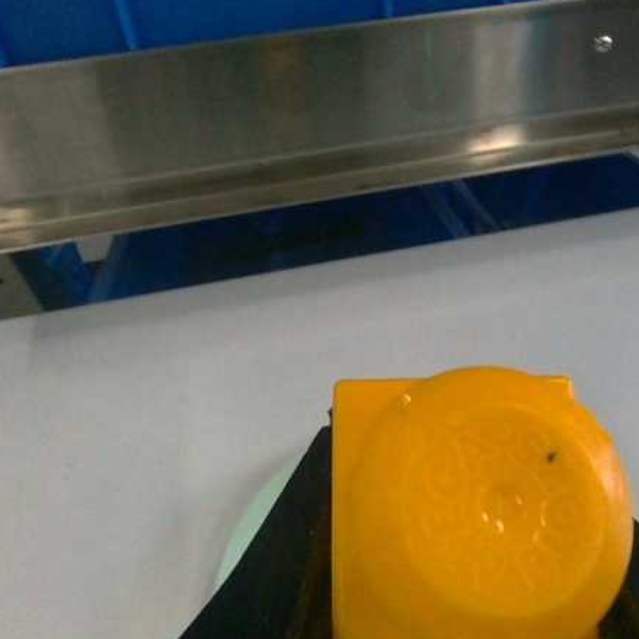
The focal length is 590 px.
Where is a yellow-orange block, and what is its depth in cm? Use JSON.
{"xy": [481, 517], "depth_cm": 5.9}
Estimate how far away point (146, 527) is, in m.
0.307
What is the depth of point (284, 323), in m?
0.409
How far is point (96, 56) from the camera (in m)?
0.297
